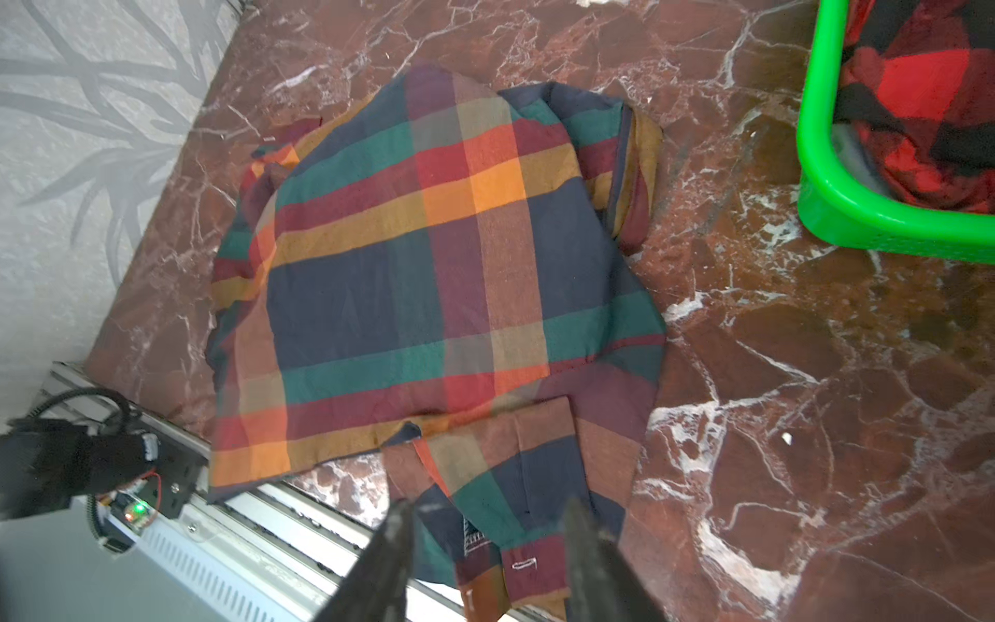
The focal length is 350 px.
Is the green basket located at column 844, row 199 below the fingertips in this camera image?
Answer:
no
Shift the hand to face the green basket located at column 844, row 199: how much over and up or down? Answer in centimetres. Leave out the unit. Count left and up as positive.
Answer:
(-21.6, 5.1)
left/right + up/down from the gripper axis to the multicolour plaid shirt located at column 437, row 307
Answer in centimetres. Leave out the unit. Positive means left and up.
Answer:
(4.5, -6.7)
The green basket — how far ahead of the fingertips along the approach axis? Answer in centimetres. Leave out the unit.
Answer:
15.0
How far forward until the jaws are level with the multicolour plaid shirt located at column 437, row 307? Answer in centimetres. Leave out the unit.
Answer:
25.8
